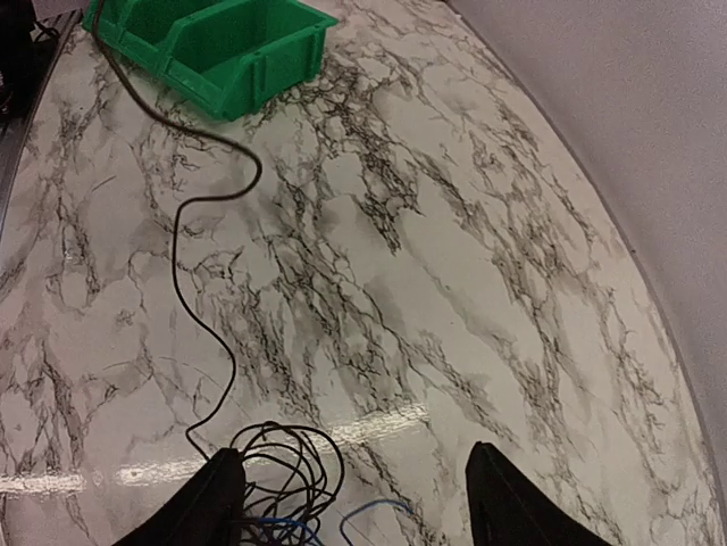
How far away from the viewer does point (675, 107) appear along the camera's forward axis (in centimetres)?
32.9

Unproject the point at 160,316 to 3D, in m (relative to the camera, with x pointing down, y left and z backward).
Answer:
(0.036, 0.152, -0.282)

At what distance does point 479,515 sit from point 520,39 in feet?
2.262

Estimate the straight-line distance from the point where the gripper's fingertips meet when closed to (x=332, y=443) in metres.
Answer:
0.186

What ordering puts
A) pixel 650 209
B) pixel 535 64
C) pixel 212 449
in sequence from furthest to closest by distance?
pixel 535 64 > pixel 650 209 > pixel 212 449

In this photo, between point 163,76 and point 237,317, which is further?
point 163,76

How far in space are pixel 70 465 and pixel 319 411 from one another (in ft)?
0.653

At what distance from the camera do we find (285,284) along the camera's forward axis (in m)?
0.315

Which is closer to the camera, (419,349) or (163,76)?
(419,349)

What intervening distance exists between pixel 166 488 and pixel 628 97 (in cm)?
63.9

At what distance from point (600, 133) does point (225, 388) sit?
1.807ft

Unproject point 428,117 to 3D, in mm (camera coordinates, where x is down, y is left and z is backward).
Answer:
(-187, -91, -451)

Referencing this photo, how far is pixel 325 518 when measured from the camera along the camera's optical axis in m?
0.237

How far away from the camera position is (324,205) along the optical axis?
35.9 centimetres

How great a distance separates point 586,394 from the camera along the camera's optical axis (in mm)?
316

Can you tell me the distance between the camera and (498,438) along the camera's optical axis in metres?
0.285

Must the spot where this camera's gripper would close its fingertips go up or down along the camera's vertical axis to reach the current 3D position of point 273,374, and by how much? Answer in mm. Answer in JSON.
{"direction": "down", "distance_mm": 25}

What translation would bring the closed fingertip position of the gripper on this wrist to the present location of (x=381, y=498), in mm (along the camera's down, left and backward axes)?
(112, -18, -156)

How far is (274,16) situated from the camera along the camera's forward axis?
0.430 meters

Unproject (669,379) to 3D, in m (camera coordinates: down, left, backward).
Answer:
(0.126, -0.366, -0.341)

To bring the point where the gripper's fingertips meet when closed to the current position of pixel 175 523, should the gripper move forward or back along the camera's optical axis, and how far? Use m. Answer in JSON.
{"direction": "back", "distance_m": 0.036}

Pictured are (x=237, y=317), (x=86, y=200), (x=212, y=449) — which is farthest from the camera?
(x=86, y=200)

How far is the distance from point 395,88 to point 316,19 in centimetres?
13.5

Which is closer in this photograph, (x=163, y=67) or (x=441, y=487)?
(x=441, y=487)

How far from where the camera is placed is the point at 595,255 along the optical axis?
0.401 metres

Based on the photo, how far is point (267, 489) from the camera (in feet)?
0.786

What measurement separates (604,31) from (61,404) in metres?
0.724
